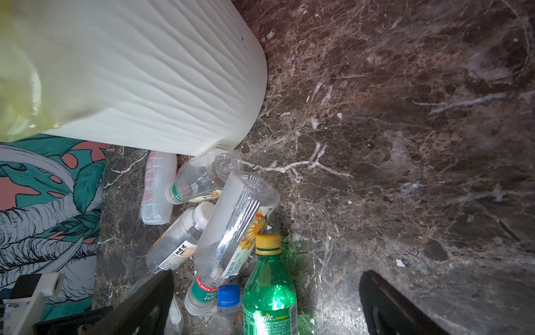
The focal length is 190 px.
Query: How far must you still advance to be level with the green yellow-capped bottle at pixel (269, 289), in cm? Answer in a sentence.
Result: The remaining forward travel before the fingers are even with the green yellow-capped bottle at pixel (269, 289) is 6.5 centimetres.
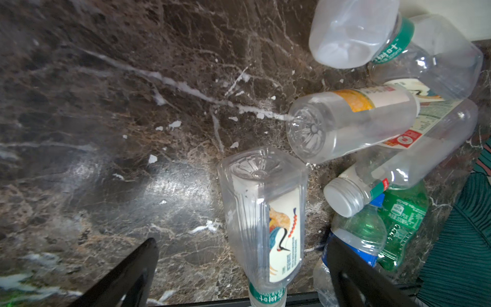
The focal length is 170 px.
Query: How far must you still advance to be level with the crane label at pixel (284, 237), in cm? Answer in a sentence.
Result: The remaining forward travel before the fingers are even with the crane label at pixel (284, 237) is 2.3 centimetres.
